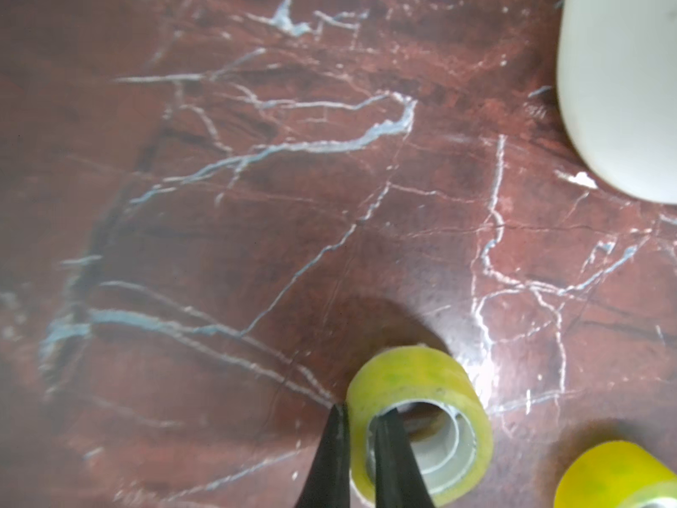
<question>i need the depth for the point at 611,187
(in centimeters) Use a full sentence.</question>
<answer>From where the picture was taken, the point at 611,187 is about 9.2 centimetres away.</answer>
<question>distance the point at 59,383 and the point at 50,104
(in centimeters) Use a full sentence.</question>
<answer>The vector from the point at 59,383 to the point at 50,104 has a length of 8.2 centimetres.</answer>
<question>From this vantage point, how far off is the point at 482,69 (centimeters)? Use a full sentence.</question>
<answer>From where the picture was taken, the point at 482,69 is about 8.7 centimetres away.</answer>
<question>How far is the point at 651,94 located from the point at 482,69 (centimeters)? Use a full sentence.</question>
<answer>The segment joining the point at 651,94 and the point at 482,69 has a length of 4.5 centimetres.</answer>
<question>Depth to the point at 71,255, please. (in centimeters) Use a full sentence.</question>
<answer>As far as I can tell, the point at 71,255 is 9.6 centimetres from the camera.</answer>
